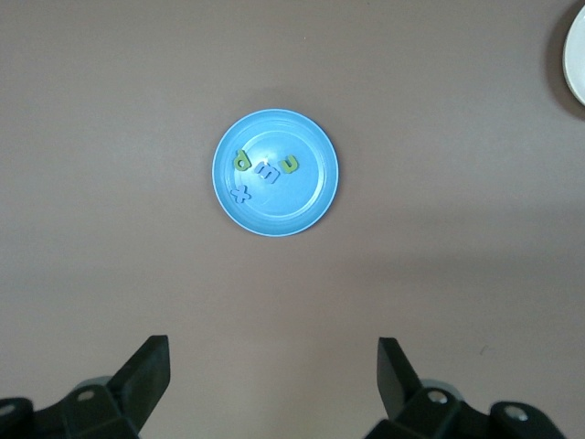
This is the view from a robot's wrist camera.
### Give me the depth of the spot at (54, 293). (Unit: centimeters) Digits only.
62.2

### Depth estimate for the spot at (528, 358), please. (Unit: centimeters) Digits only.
61.0

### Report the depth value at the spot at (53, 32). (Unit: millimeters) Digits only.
566

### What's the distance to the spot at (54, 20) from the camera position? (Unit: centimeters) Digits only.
56.4

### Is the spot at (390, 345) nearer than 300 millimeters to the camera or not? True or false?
True

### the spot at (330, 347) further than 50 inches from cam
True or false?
False

